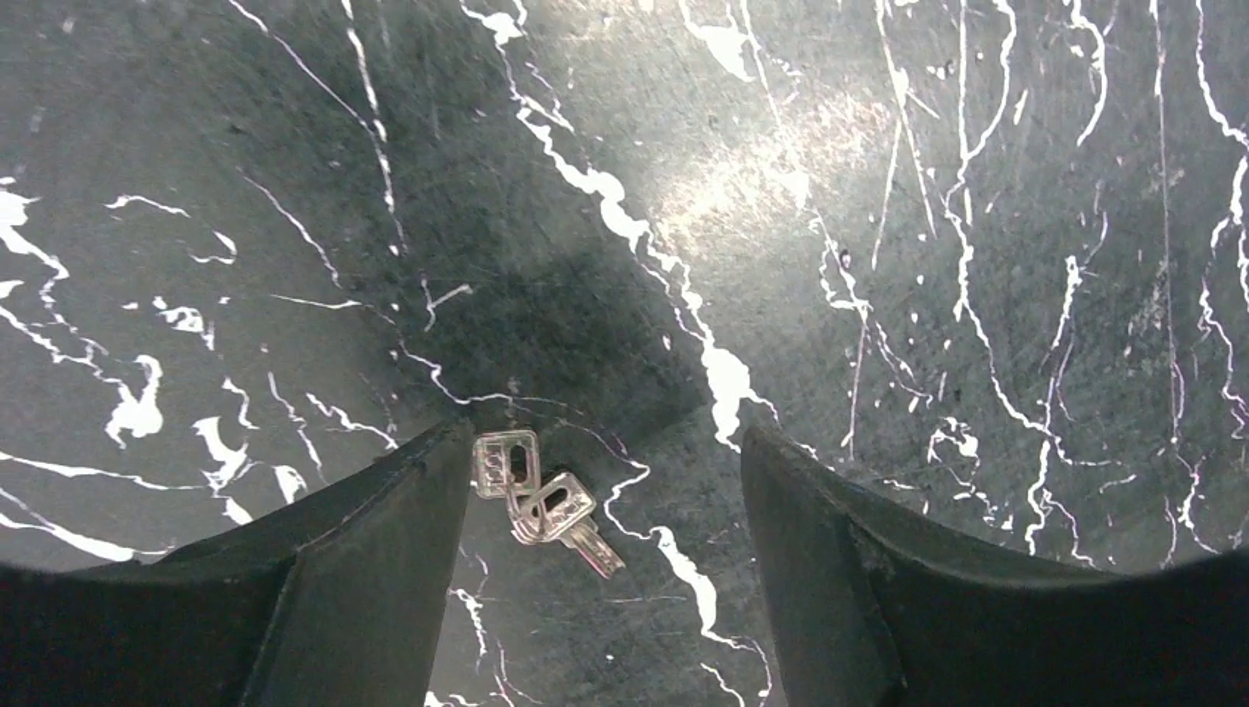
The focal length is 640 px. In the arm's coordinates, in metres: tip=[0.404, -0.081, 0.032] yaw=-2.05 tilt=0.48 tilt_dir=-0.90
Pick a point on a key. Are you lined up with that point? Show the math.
Key: at (505, 449)
Going straight down, the gripper lands at: (593, 409)
Error right in the picture ≈ -0.022 m
Error up in the picture ≈ -0.009 m
Picture right, in the arm's axes = (cos(yaw), sin(yaw)) = (cos(-2.05), sin(-2.05)) = (-0.461, -0.887)
Picture up, in the arm's axes = (-sin(yaw), cos(yaw)) = (0.887, -0.461)
Move = error right × picture right + error up × picture up = -0.022 × (-0.461, -0.887) + (-0.009) × (0.887, -0.461) = (0.002, 0.024) m
New position = tip + move = (0.404, -0.081) + (0.002, 0.024) = (0.406, -0.057) m
Distance to move = √(0.002² + 0.024²) = 0.024 m
Lined up (within 0.02 m)? 0.024 ≥ 0.02, so no
